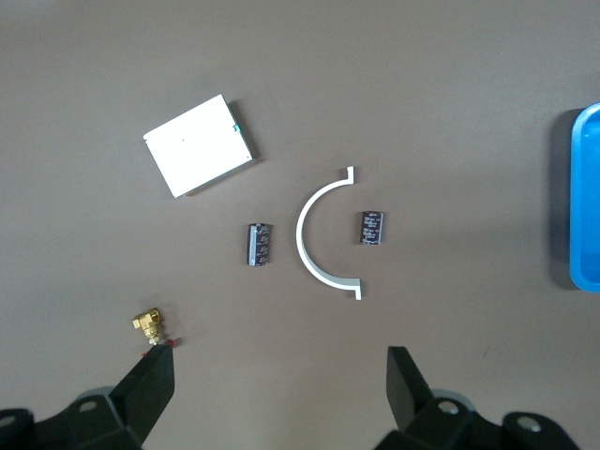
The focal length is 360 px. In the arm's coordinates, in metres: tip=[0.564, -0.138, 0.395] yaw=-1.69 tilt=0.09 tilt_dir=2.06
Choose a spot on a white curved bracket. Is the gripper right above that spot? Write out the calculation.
White curved bracket: at (342, 283)
Where the gripper would land: (314, 233)
Error right in the image ≈ 0.042 m
Error up in the image ≈ -0.076 m
Image right, in the arm's axes = (cos(yaw), sin(yaw)) = (cos(-1.69), sin(-1.69)) = (-0.119, -0.993)
Image up, in the arm's axes = (-sin(yaw), cos(yaw)) = (0.993, -0.119)
Move = error right × image right + error up × image up = 0.042 × (-0.119, -0.993) + (-0.076) × (0.993, -0.119) = (-0.080, -0.033) m
Goal = tip + move = (0.564, -0.138) + (-0.080, -0.033) = (0.484, -0.171) m
Length of the move = √((-0.080)² + (-0.033)²) = 0.087 m
Lined up (within 0.02 m)? 0.087 ≥ 0.02, so no
